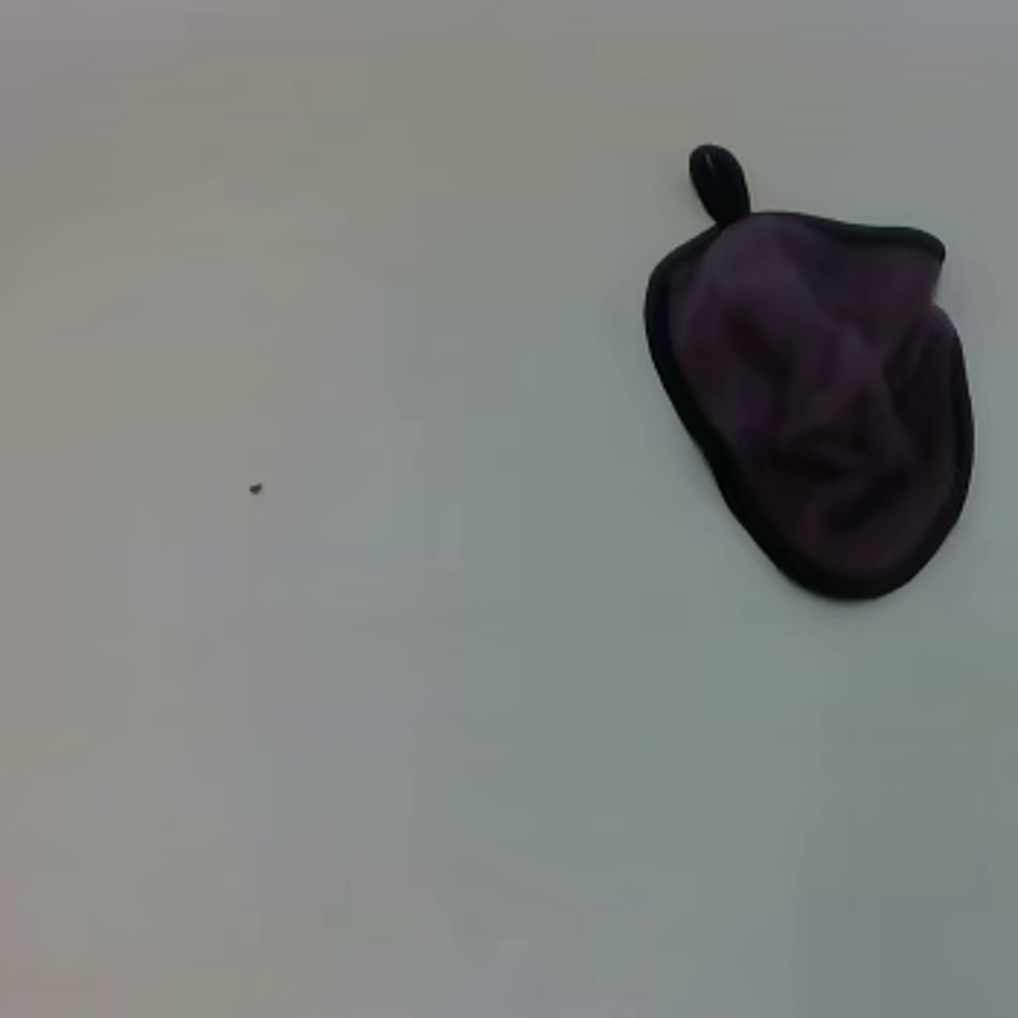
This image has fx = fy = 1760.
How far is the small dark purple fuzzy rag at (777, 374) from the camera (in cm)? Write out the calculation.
True size: about 12.4 cm
Edge pixels: (651, 322), (971, 454)
Apparent size = sqrt((971 - 651)^2 + (454 - 322)^2) = 346 px
Distance = focal length * true size / apparent size = 1760 * 12.4 / 346 = 63.1 cm
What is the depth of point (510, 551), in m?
0.579
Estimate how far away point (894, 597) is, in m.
0.579
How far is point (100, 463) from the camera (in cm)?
58.7
